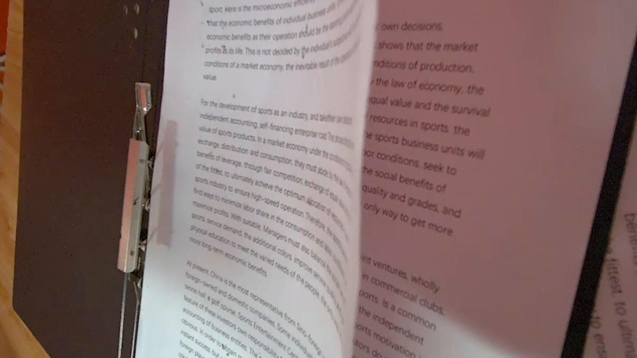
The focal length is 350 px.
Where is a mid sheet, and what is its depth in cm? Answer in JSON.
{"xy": [250, 281], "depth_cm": 17.7}
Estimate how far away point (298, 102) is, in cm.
15.8
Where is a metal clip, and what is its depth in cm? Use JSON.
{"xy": [138, 158], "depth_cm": 19.1}
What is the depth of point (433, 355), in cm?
12.5
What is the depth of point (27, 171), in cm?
35.6
